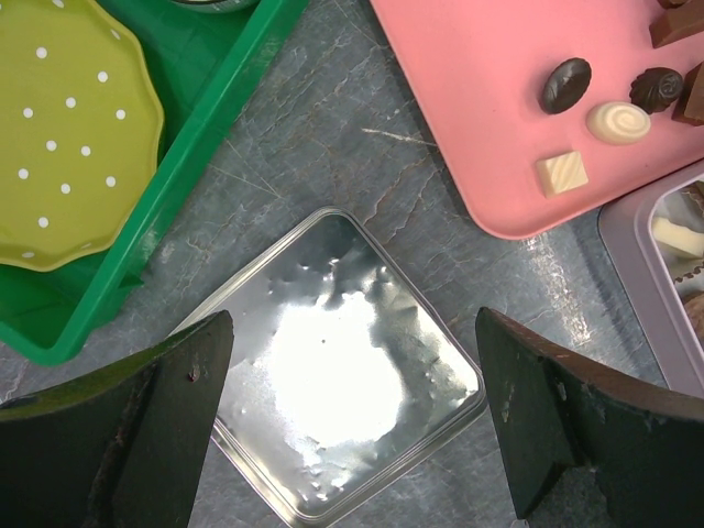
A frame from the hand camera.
Q: How far away from the viewer does the spot at pixel (355,329) sit? Roughly is fine.
A: 12 inches
Q: What's the distance between the point at (55,132) and the tin lid at (341,407)? Roughly is fine.
A: 11 inches
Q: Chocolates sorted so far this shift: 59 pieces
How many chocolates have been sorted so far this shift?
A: 59 pieces have been sorted so far this shift.
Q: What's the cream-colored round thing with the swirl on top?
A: It looks like a white chocolate.
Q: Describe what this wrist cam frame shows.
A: A dark two-finger gripper is over a shiny metal lid or tray on a grey stone-look surface, with a green bin, a pink tray of chocolates and a light purple container around it.
Q: Measure how far the spot at pixel (69,418) and the spot at pixel (419,316) are from each other. Roughly is fine.
A: 10 inches
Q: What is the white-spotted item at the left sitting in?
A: The green plastic bin
